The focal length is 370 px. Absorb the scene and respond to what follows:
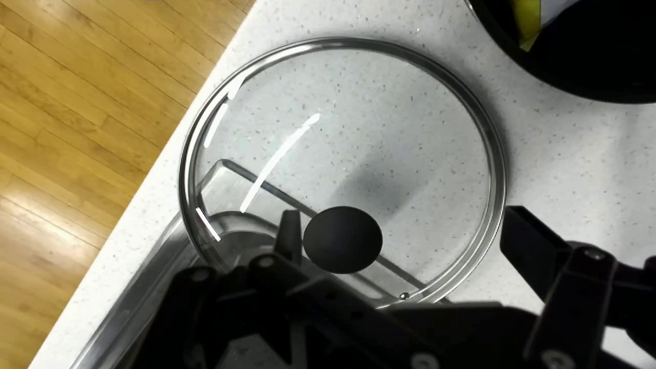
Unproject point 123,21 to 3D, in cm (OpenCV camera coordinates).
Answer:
(-60.0, -45.9, 108.1)

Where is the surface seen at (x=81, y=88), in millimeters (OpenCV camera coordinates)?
(-782, -285, 1169)

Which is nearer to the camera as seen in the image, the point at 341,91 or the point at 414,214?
the point at 341,91

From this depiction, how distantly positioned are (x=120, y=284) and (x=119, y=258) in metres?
0.035

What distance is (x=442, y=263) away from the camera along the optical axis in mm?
367

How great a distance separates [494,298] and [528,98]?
20.8 cm

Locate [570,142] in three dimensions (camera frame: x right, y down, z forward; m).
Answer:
(0.199, -0.031, 0.311)

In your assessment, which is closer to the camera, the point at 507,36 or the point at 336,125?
the point at 507,36

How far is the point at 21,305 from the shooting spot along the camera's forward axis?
1570 mm

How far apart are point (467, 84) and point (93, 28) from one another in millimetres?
1191

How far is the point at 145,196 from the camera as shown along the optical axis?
341 millimetres

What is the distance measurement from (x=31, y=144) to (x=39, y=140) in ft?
0.112

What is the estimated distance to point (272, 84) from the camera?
0.962ft

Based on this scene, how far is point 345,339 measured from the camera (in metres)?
0.079

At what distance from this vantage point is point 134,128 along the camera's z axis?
1222 millimetres

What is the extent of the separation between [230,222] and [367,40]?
0.201 m

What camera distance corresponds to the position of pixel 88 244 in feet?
4.729

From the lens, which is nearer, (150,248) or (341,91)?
(341,91)

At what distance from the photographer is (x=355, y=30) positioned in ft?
0.904

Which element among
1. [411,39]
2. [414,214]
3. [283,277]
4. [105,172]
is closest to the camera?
[283,277]

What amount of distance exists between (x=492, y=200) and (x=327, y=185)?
5.78 inches

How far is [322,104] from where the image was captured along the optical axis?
0.983 ft

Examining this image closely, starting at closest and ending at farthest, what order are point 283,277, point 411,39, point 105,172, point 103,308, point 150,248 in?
1. point 283,277
2. point 411,39
3. point 150,248
4. point 103,308
5. point 105,172
